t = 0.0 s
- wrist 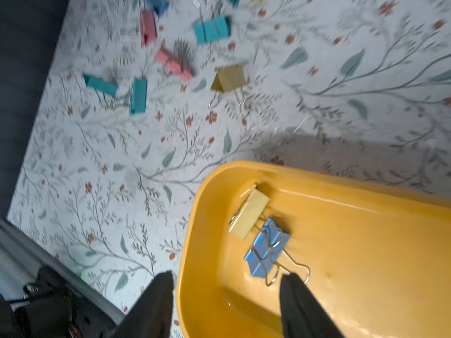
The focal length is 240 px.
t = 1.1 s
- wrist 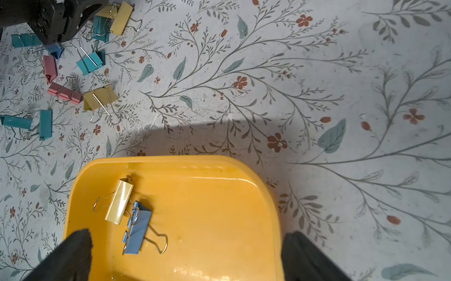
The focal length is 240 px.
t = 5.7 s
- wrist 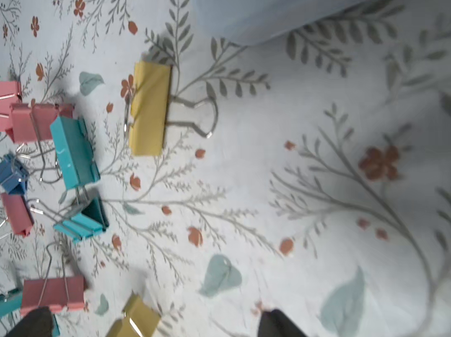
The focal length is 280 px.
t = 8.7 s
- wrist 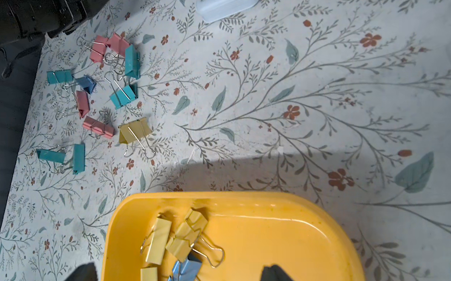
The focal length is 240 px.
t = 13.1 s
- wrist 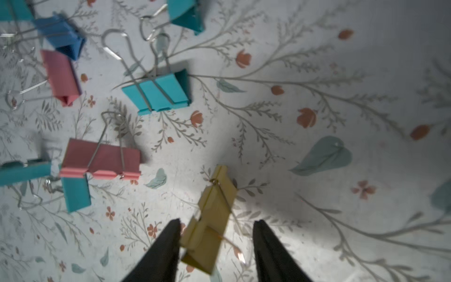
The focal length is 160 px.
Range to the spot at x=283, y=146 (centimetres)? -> 10.5 cm
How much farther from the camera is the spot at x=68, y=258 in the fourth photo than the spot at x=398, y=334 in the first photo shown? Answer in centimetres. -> 17.8 cm
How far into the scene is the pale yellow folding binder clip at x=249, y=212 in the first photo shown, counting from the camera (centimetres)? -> 25.3 cm
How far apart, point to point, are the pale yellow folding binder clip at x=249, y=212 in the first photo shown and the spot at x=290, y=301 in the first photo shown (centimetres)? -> 16.7 cm
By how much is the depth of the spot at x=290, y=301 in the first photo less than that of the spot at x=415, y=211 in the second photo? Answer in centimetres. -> 13.5 cm
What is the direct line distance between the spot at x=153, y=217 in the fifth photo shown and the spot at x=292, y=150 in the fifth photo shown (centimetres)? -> 13.5 cm
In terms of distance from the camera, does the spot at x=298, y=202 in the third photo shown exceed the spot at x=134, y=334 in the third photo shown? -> Nope
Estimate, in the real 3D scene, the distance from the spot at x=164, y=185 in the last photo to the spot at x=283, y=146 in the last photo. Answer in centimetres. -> 10.5 cm
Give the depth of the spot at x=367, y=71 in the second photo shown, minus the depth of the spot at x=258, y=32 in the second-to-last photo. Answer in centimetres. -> -7.8 cm
